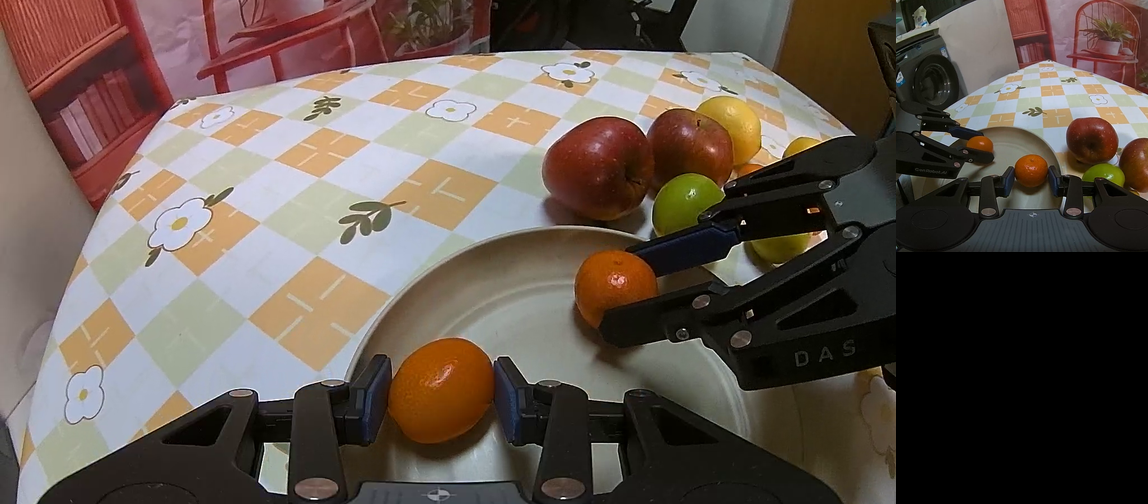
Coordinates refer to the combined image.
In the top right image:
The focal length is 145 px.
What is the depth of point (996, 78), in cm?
112.5
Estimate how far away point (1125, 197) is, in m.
0.06
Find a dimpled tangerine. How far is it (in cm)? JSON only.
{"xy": [1031, 170], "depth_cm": 13.6}
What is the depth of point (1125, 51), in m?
0.59
